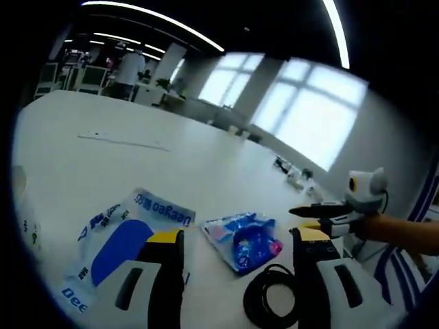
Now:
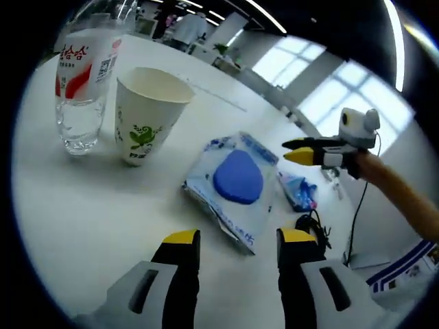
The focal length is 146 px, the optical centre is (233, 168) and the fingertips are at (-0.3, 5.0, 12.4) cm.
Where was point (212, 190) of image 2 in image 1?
[90, 287]
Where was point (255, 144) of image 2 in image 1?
[156, 202]
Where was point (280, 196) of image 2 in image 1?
[212, 263]
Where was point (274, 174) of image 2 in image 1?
[195, 235]
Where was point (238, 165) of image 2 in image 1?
[124, 243]
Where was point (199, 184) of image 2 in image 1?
[73, 284]
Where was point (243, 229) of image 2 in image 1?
out of view
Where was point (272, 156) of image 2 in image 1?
[184, 212]
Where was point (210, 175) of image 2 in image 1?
[88, 269]
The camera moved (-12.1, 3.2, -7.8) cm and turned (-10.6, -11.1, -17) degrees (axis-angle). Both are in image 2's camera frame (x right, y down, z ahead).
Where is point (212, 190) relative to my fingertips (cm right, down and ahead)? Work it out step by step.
In image 1: (90, 287)
Lens distortion: too large to triangulate
Estimated depth ≈ 16.4 cm
Right of the camera = (x - centre x) × depth / focal length = (212 - 233) × 16.4 / 146 = -2.4 cm
Down from the camera = (y - centre y) × depth / focal length = (190 - 168) × 16.4 / 146 = 2.5 cm
From the fingertips = (right, down, depth) - fingertips = (-2.4, 2.5, 16.4) - (-0.3, 5.0, 12.4) = (-2.1, -2.5, 4.0) cm
Is that point where the fingertips would close? no
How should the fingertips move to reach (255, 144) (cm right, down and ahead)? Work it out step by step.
In image 1: (156, 202)
Lens distortion: too large to triangulate
Estimated depth ≈ 28.5 cm
Right of the camera ≈ 4.4 cm
Down from the camera ≈ -4.8 cm
From the fingertips = (right, down, depth) - fingertips = (4.4, -4.8, 28.5) - (-0.3, 5.0, 12.4) = (4.7, -9.8, 16.1) cm
Is that point where the fingertips would close? no
